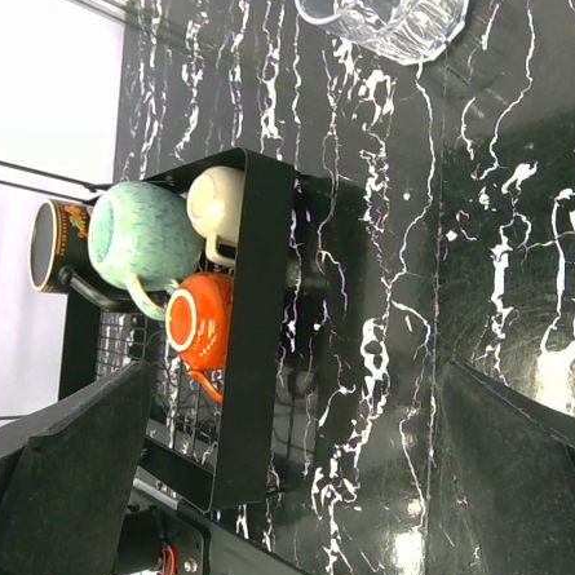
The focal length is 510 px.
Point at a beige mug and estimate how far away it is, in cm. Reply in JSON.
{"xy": [216, 193], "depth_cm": 40.3}
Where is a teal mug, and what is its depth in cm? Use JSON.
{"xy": [145, 244], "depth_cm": 46.4}
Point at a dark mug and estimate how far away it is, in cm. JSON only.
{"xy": [58, 252], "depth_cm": 51.3}
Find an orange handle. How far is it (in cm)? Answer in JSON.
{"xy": [197, 375], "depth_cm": 41.2}
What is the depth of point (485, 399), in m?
0.114
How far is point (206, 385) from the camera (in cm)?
41.8
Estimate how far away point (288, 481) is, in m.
0.427
